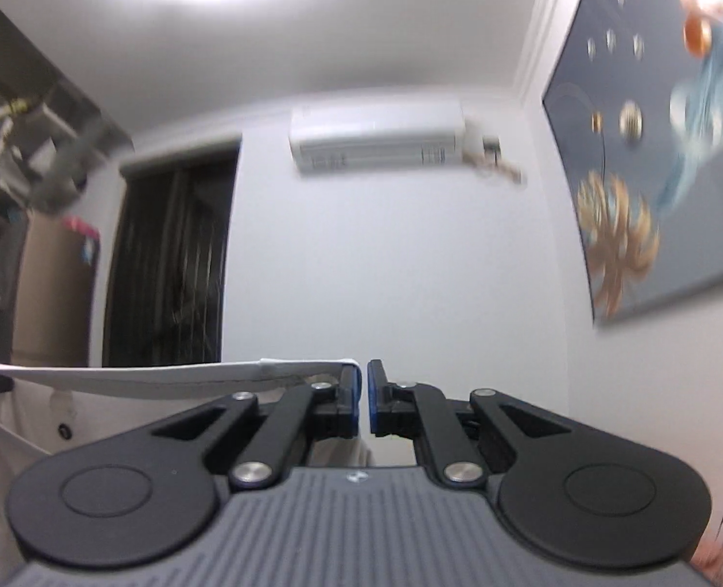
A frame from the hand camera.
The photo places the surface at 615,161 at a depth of 87.9cm.
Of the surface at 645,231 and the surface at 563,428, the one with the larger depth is the surface at 645,231.
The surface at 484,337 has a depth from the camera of 146.9cm.
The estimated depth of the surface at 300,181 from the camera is 170.7cm.
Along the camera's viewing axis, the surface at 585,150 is 106.6cm out.
